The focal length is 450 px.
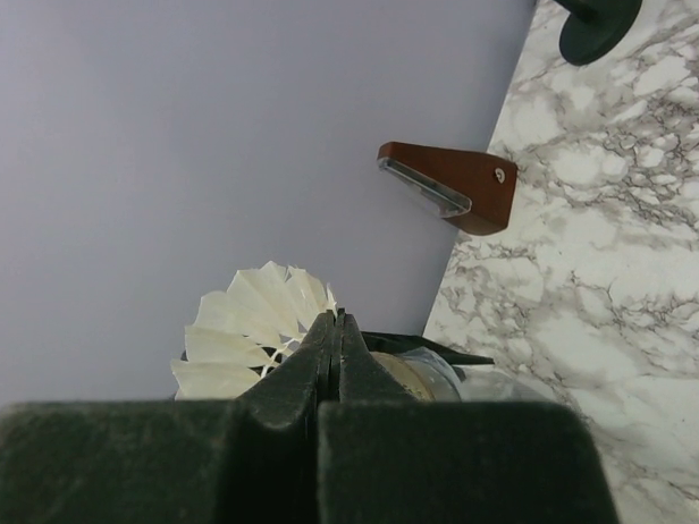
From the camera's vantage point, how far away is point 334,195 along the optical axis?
701 mm

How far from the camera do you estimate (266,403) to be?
78 mm

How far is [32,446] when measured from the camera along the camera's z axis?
32 mm

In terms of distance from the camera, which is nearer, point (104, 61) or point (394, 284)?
point (104, 61)

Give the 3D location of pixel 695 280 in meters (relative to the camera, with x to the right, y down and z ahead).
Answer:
(0.314, 0.017, 0.396)

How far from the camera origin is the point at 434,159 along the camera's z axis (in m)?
0.607

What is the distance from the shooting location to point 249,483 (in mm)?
44

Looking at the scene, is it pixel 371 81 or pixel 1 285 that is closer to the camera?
pixel 1 285

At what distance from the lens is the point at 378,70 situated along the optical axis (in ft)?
2.265

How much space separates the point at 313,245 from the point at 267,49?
29.1 cm

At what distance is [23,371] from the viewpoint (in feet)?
1.942

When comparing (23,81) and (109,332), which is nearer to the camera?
(23,81)

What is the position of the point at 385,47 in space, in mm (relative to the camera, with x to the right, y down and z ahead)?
(55, -332, 688)

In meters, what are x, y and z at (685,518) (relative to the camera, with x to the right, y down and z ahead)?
(0.275, 0.210, 0.355)

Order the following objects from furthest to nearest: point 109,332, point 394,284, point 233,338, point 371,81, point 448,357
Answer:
point 394,284 → point 371,81 → point 109,332 → point 448,357 → point 233,338

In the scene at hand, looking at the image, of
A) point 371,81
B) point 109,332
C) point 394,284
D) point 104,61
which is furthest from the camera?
point 394,284

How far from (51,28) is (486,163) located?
0.578m

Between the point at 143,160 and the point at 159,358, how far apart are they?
0.284 metres

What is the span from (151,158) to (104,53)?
13.5cm

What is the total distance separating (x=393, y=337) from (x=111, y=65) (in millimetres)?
505

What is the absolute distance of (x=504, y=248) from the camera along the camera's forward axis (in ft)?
2.076

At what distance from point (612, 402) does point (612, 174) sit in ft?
0.833

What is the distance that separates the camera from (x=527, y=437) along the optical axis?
3.2cm
